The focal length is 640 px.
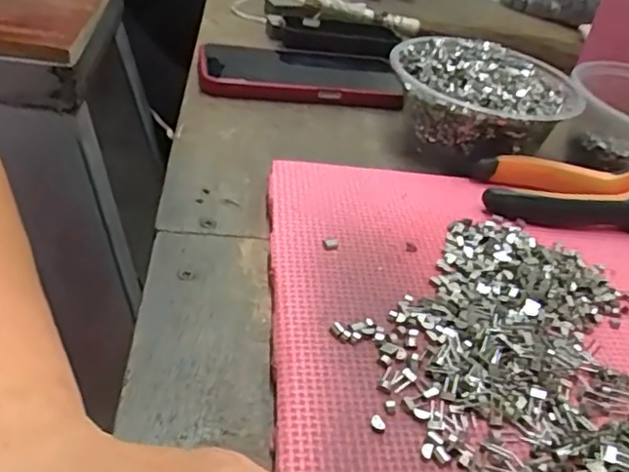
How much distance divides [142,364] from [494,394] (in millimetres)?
148

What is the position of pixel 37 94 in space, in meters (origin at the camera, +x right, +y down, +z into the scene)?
(-0.268, -0.138, 0.630)

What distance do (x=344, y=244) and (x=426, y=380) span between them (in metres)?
0.094

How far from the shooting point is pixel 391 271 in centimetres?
32.3

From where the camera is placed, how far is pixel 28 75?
619 mm

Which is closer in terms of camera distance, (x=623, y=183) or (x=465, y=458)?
(x=465, y=458)

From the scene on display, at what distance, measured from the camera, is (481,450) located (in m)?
0.238

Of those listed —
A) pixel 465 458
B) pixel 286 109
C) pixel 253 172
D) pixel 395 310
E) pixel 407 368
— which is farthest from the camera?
pixel 286 109

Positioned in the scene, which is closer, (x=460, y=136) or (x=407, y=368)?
(x=407, y=368)

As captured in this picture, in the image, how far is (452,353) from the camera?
0.274m

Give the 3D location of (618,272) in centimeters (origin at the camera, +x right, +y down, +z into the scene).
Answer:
(17.3, 2.1, 35.4)

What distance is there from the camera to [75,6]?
0.689 m

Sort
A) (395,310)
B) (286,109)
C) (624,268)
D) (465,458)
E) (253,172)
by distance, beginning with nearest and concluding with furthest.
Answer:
(465,458) < (395,310) < (624,268) < (253,172) < (286,109)

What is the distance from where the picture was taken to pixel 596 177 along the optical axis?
0.400 m

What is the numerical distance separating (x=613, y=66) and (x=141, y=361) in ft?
1.421

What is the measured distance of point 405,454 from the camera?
0.770 feet

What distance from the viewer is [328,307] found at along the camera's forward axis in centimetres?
29.3

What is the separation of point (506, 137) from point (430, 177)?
0.196 feet

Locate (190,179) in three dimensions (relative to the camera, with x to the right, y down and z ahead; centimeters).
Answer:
(-7.4, -3.4, 38.7)

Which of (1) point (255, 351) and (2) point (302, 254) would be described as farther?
(2) point (302, 254)

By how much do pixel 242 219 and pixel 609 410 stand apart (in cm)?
21.0

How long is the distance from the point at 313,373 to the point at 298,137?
23.1cm

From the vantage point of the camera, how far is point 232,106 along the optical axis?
478 mm
